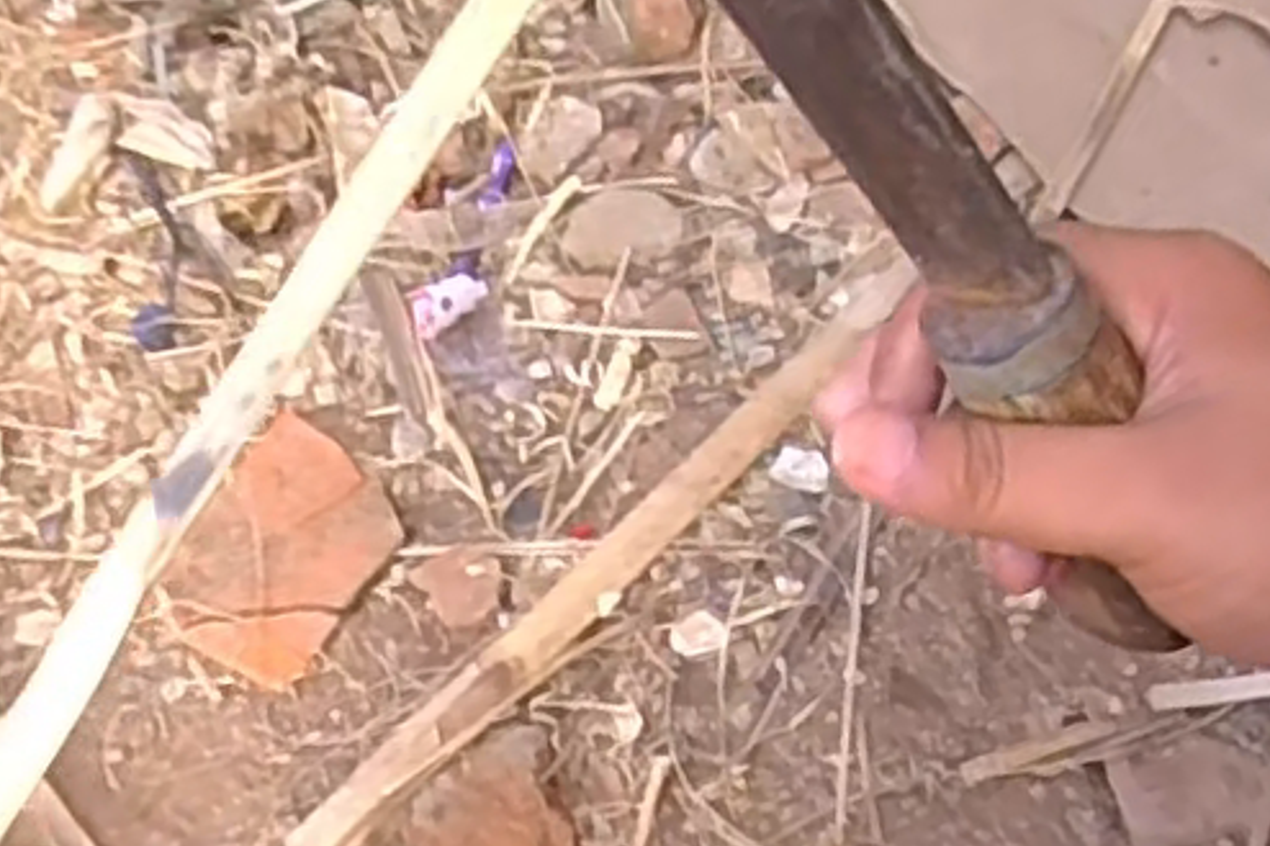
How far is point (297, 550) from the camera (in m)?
0.904
